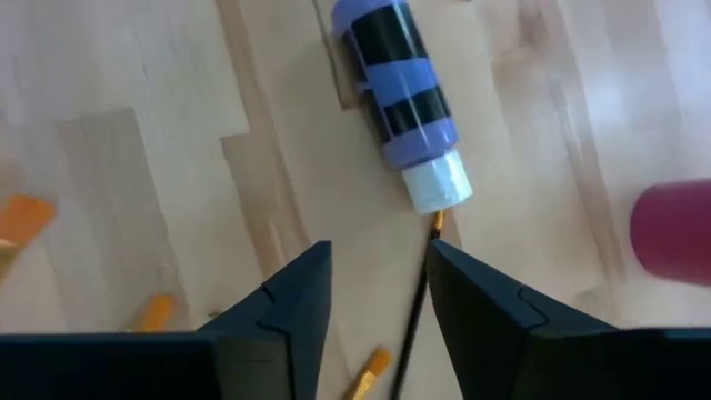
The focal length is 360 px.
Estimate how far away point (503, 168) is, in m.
0.193
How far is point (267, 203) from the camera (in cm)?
16.1
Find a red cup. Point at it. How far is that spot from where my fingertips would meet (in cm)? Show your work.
Where the fingertips would meet: pixel (388, 258), depth ~ 10.9 cm
Red cup: pixel (670, 229), depth ~ 19.4 cm
Ahead = object depth - fingertip depth = 19.4 - 10.9 = 8.5 cm
Right of the fingertips ~ 16.1 cm
Down from the fingertips ~ -0.1 cm
Straight-line distance = sqrt(ahead**2 + right**2 + down**2) = sqrt(8.5**2 + 16.1**2 + (-0.1)**2) = 18.2 cm
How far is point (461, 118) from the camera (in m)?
0.188
